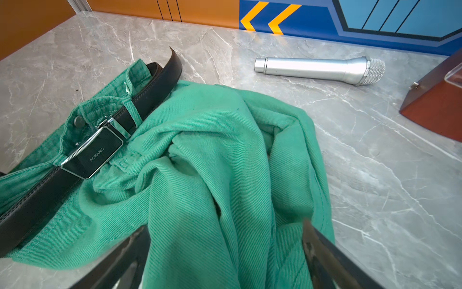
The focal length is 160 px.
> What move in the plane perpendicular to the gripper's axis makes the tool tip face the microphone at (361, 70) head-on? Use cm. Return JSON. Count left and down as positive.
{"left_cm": -24.7, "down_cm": -6.3}
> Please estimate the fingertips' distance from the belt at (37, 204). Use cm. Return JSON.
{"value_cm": 24.5}
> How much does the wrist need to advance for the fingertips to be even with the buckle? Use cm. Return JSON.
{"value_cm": 10.8}
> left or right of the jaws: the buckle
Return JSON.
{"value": "left"}
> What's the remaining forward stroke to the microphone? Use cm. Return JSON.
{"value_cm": 25.9}
